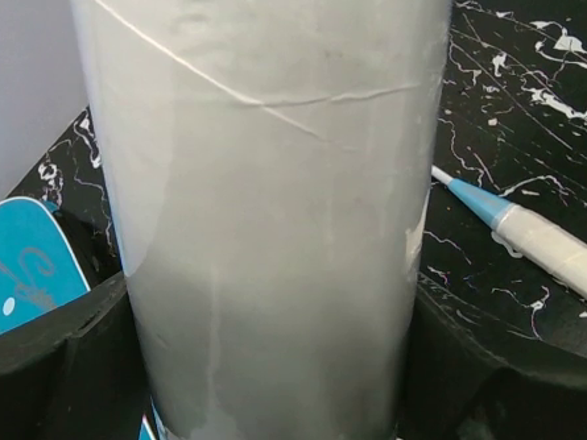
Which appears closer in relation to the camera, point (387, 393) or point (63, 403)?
point (63, 403)

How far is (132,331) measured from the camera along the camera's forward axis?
0.112 meters

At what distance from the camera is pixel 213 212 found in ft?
0.258

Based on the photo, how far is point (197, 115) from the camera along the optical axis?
0.232 feet

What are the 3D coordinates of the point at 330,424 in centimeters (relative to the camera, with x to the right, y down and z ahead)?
(0.7, 4.1, 10.3)

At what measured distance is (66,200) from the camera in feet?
1.956

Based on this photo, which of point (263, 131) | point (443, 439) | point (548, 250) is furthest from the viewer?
point (548, 250)

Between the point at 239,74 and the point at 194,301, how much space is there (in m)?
0.041

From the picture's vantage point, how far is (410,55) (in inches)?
2.87

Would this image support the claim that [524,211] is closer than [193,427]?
No

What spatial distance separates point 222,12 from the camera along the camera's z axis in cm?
6.4

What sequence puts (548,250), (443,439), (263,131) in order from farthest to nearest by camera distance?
(548,250) → (443,439) → (263,131)

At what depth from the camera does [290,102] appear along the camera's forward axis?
0.069m

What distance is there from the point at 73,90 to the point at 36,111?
0.052 metres

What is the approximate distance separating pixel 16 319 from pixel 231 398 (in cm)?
51.7

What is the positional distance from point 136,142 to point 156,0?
22 mm

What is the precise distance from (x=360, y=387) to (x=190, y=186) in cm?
5.4

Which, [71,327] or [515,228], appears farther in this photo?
[515,228]

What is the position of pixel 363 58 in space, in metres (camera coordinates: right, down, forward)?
(0.009, -0.022, 0.069)

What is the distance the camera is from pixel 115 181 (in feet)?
0.284

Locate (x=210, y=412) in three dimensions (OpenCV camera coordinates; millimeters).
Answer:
(-17, 38, 103)

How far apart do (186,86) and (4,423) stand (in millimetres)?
50

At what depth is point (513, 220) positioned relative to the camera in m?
0.330
